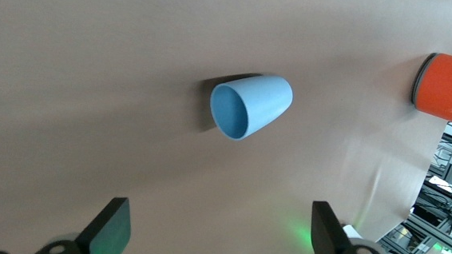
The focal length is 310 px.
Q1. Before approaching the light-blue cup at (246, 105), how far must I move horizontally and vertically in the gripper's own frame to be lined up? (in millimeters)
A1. To center the light-blue cup at (246, 105) on the tool axis, the gripper moves 17 millimeters to the right and 37 millimeters up.

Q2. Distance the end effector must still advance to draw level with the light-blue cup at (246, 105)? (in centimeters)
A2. The remaining forward travel before the fingers are even with the light-blue cup at (246, 105) is 22.9 centimeters.

